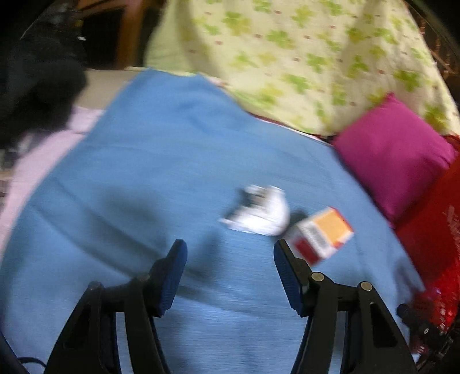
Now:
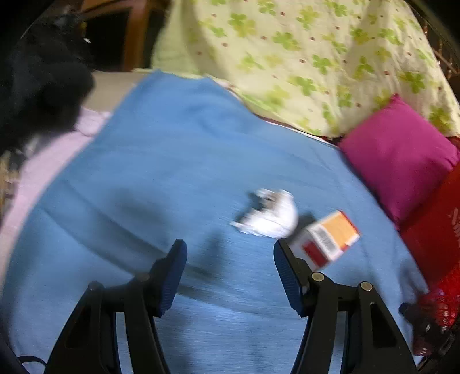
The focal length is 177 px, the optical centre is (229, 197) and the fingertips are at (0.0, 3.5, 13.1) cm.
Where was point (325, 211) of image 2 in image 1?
[316, 208]
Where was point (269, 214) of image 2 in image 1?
[258, 210]
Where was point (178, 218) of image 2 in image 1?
[168, 216]
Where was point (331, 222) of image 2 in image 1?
[323, 219]
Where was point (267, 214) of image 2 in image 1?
[256, 210]
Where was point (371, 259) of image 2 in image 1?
[365, 257]
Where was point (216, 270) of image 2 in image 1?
[207, 268]
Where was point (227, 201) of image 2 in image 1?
[216, 198]
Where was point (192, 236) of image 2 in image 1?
[182, 233]
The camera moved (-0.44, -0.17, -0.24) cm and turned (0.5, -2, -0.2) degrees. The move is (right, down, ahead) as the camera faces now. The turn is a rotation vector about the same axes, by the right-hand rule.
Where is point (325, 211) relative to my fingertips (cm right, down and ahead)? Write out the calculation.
In image 1: (316, 208)
Lens distortion: too large to triangulate
Estimated depth ≈ 26.2 cm
Right of the camera ≈ 15.8 cm
Down from the camera ≈ 2.4 cm
Offset = (right, down, depth) − fingertips = (15.8, 2.4, 26.2) − (0.0, 3.5, 13.1) = (15.8, -1.1, 13.1) cm
Would the fingertips close on that exact spot? no
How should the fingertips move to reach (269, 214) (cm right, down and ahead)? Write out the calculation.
In image 1: (258, 210)
Lens distortion: small
Without the rotation = (258, 210) rotated by (-0.5, 2, 0.2) degrees = (264, 212)
Disparity in x = 264 − 269 = -5 px, too small to triangulate
Estimated depth ≈ 17.2 cm
Right of the camera = (x − centre x) × depth ÷ focal length = (269 − 229) × 17.2 ÷ 177 = 3.9 cm
Down from the camera = (y − centre y) × depth ÷ focal length = (214 − 197) × 17.2 ÷ 177 = 1.7 cm
Offset = (right, down, depth) − fingertips = (3.9, 1.7, 17.2) − (0.0, 3.5, 13.1) = (3.9, -1.8, 4.1) cm
Would the fingertips close on that exact spot? no
